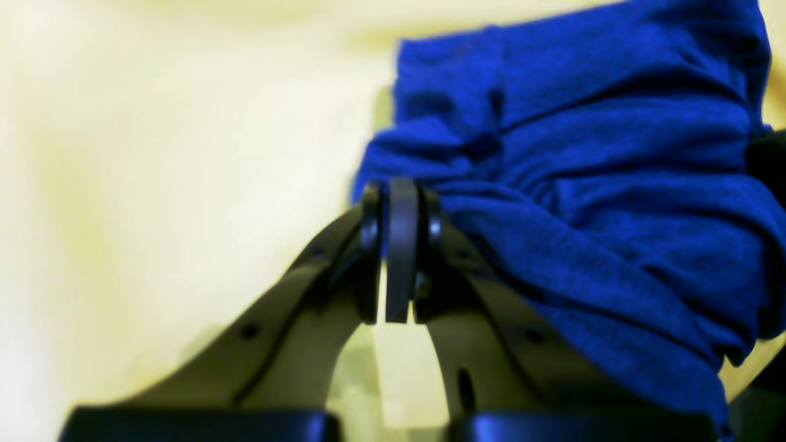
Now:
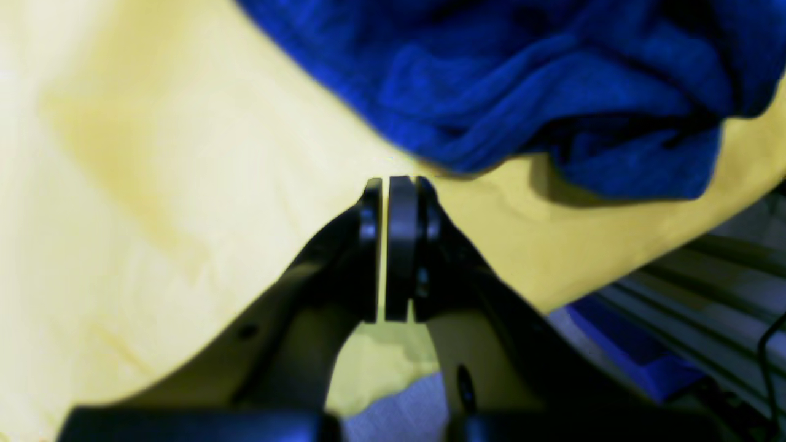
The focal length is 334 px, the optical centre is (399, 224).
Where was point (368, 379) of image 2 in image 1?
out of view
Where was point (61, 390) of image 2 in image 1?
out of view
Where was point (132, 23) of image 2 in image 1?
[207, 324]
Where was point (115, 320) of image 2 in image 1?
out of view
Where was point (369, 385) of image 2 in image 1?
out of view
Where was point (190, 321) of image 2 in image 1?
out of view
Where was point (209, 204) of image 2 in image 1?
out of view
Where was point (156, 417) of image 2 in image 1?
on the gripper
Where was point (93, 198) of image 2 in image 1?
out of view
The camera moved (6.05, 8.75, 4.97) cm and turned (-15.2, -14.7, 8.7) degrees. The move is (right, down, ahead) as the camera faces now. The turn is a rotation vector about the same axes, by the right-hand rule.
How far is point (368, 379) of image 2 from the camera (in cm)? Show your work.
Same point in image 1: out of view, so can't triangulate
Depth ≈ 15.2 cm
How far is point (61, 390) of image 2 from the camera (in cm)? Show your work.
Same point in image 1: out of view, so can't triangulate
Depth ≈ 15.9 cm
